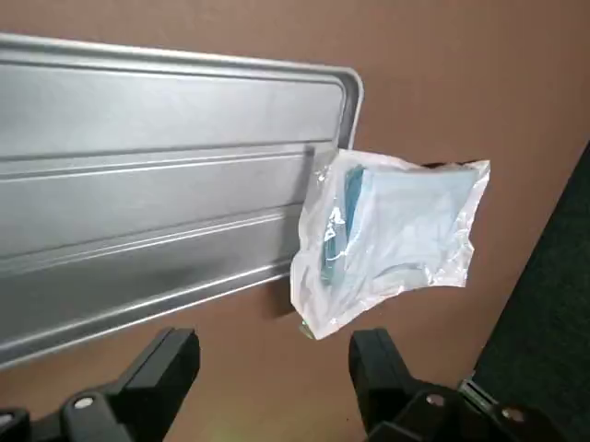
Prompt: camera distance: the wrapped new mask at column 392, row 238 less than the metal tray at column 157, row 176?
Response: No

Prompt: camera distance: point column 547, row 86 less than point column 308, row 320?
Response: No

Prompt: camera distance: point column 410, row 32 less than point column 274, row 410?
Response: Yes

